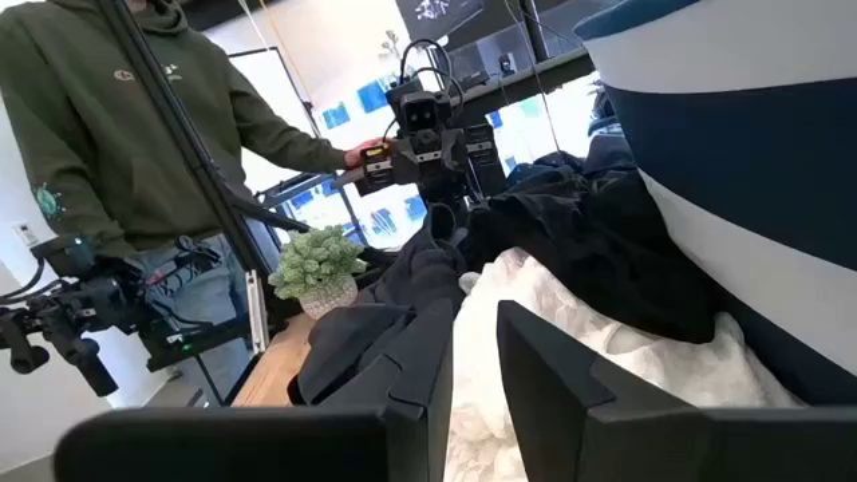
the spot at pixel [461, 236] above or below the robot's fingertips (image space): above
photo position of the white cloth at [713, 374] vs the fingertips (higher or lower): lower
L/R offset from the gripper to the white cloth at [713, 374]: right 147 millimetres
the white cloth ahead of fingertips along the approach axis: 107 millimetres
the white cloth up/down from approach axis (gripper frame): down 100 millimetres
